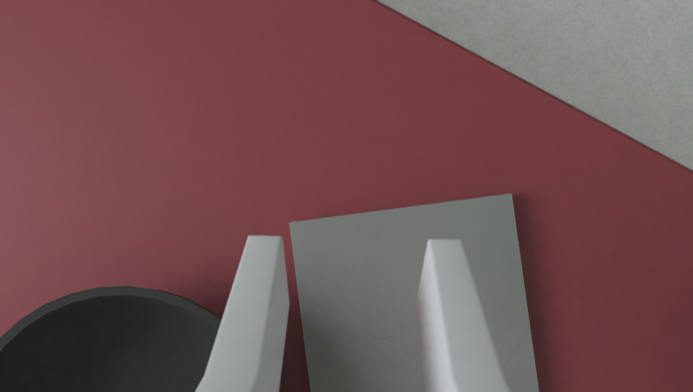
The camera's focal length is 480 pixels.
The tile near (380, 290) is how far from the camera?
approx. 183 millimetres
Give me the depth of the spot at (316, 40).
approx. 192 millimetres
Of the spot at (542, 53) and the spot at (406, 265), which is a longer way from the camera?
the spot at (542, 53)
What's the depth to the spot at (218, 314)?
approx. 190 millimetres
Distance of the spot at (316, 40) relative to the spot at (406, 265)?
approx. 95 millimetres
